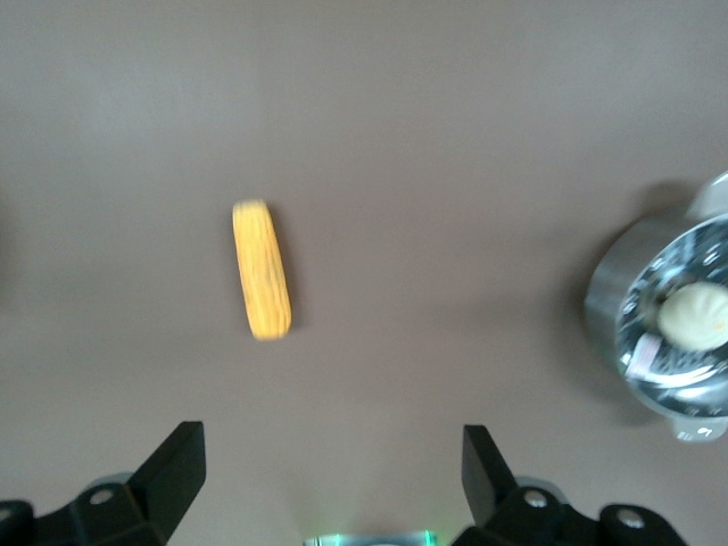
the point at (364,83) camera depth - 474mm
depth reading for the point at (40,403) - 575mm
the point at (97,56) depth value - 468mm
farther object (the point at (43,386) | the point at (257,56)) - The point at (43,386)
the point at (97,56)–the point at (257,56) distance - 173mm
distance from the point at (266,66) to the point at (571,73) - 328mm
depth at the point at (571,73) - 470mm
